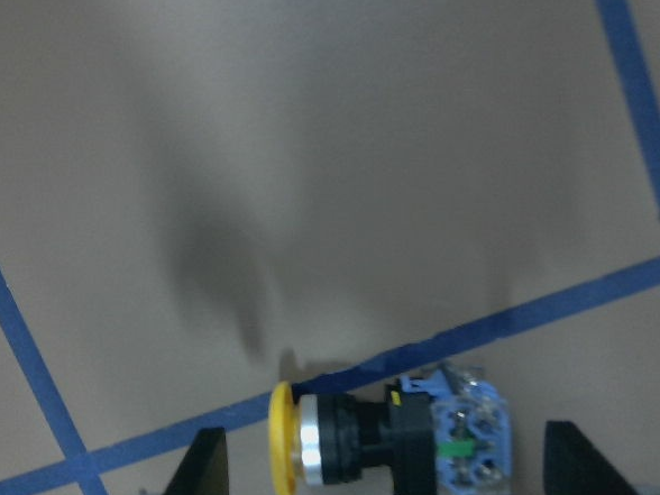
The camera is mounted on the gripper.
what depth is the point at (434, 72) at
Tell me briefly.
Around 17.8 cm.
How far would I have to move to get from the point at (345, 251) to the point at (496, 129) in a straight line? Tell me briefly.
About 6.8 cm.
Work out how far the point at (16, 158) is from the camera's viewpoint. Tell me briefly.
19.3 cm, roughly.
Are the camera and the point at (496, 129) less than 9 cm apart? Reply YES or NO.
NO
Please verify whether the lens is less than 40 cm from the point at (345, 251). Reply YES or NO.
YES
